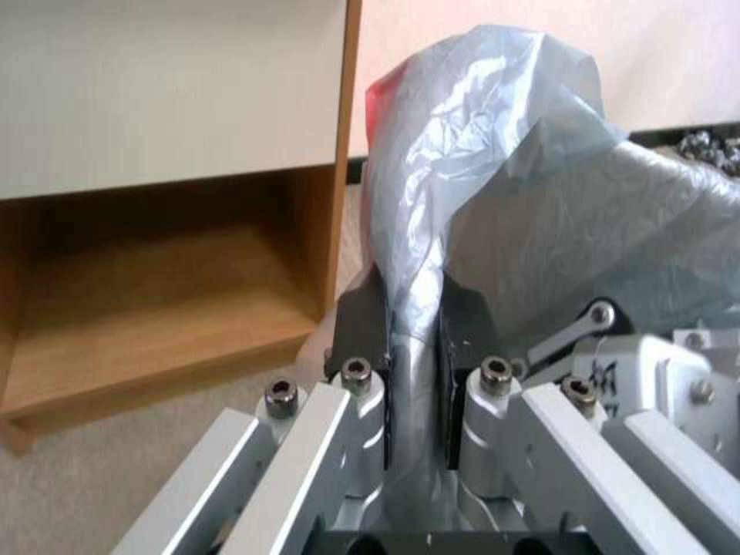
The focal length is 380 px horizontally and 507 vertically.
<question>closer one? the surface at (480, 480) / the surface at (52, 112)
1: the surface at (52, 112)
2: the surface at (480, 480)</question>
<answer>2</answer>
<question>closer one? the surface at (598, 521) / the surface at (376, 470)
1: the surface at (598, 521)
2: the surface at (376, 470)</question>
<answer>1</answer>
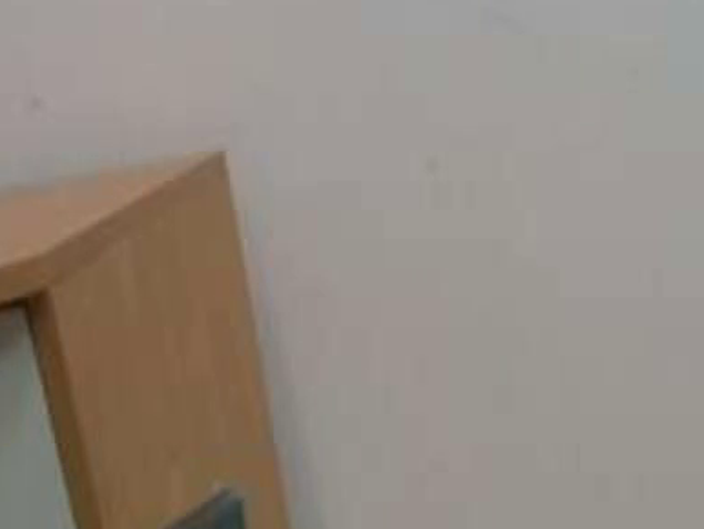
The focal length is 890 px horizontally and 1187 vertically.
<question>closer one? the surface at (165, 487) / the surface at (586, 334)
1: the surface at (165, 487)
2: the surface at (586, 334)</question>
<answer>1</answer>
